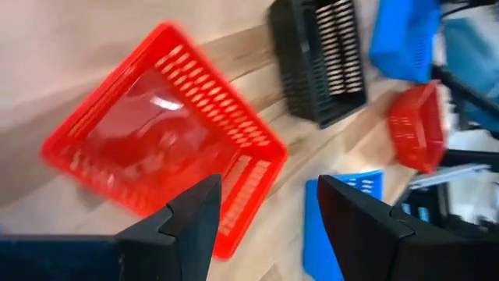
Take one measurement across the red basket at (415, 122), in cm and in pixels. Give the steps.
Physical size ≈ 17.1 cm
Edge pixels: (411, 89), (421, 172)
Apparent size = sqrt((421 - 411)^2 + (172 - 89)^2) = 84 px
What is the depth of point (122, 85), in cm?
19.8
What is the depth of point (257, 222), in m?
0.310
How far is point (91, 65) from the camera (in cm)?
19.4
